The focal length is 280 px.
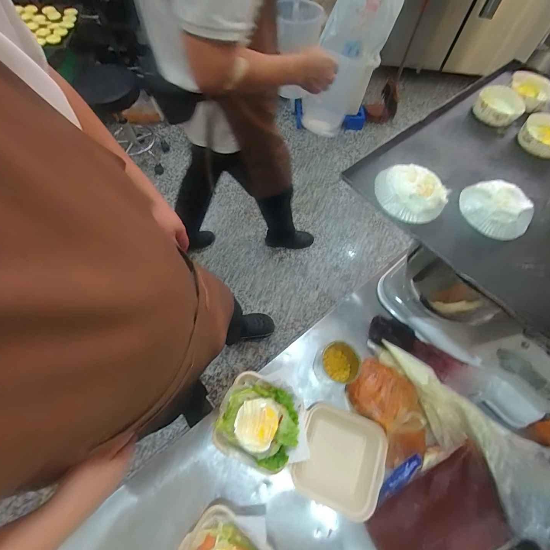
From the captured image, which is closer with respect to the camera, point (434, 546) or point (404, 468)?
point (434, 546)

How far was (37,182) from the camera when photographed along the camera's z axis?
0.198 meters

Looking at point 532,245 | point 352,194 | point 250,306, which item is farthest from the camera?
point 352,194

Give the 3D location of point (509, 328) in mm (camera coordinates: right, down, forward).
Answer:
(408, 92, 483)

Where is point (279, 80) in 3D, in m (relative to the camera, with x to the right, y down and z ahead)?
(0.014, -0.497, 0.710)

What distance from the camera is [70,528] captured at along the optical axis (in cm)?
38.3

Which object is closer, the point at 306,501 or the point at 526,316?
the point at 526,316

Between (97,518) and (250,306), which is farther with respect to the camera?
(250,306)

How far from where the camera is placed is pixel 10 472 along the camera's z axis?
8.02 inches

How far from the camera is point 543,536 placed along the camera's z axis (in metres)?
0.404

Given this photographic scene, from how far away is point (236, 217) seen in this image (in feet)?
5.784

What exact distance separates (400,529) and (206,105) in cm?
98.8

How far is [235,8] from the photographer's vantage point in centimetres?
50.7

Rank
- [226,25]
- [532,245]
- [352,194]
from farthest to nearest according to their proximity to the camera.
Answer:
1. [352,194]
2. [226,25]
3. [532,245]

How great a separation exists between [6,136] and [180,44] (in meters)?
0.556

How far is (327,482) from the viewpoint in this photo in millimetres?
518

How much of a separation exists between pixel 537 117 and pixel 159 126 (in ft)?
6.956

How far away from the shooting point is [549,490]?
0.416 meters

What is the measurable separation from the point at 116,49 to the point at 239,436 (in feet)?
8.318

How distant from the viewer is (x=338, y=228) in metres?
1.741

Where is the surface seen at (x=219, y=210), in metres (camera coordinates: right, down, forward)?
(-0.345, -0.407, 1.773)

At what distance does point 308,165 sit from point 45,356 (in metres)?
2.046

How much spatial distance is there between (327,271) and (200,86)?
3.803 ft
